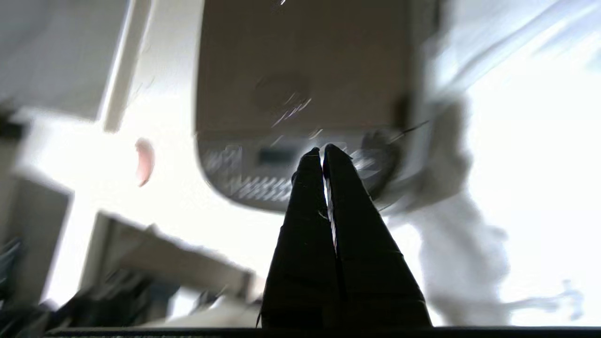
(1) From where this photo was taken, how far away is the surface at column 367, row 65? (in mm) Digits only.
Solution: 246
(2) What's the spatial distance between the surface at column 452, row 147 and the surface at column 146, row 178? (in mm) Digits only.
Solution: 570
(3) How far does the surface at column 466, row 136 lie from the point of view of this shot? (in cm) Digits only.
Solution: 38.2
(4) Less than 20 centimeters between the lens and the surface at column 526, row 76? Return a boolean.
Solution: False
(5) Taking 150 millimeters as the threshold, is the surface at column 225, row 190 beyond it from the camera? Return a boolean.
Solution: True
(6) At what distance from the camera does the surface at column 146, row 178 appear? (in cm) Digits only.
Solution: 62.2
